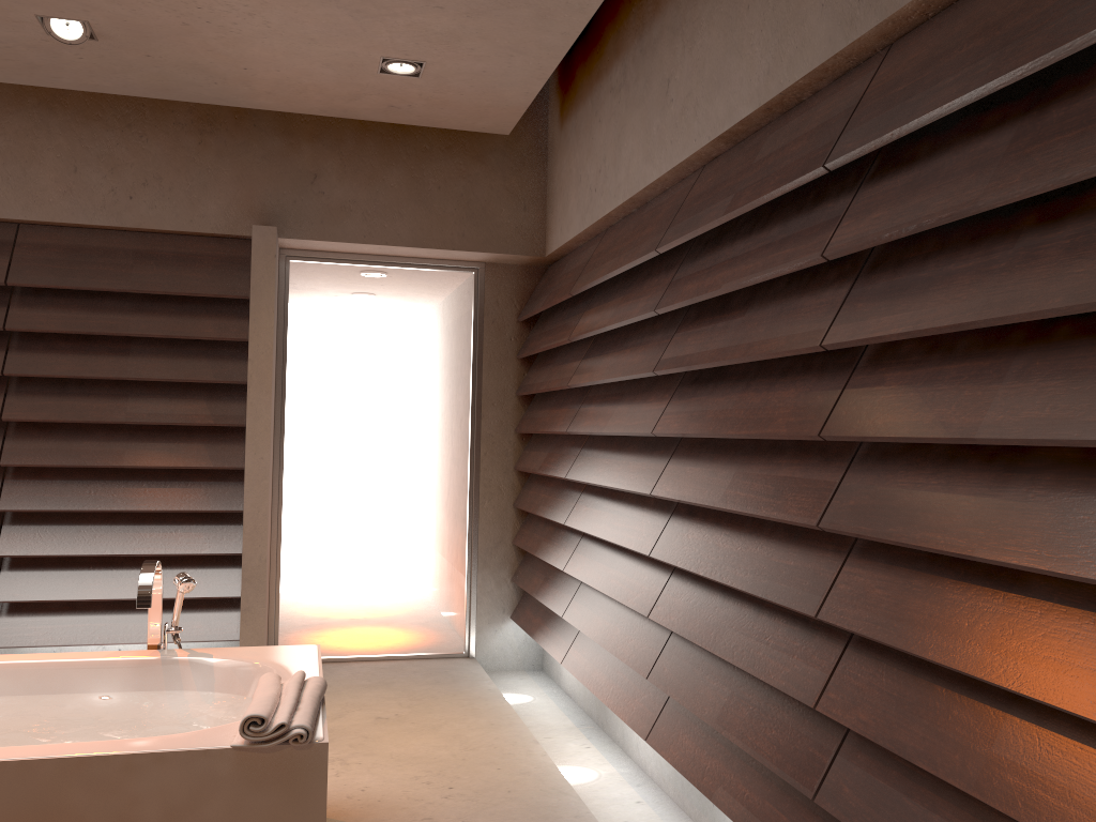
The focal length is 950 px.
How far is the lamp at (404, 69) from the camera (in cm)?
356.8
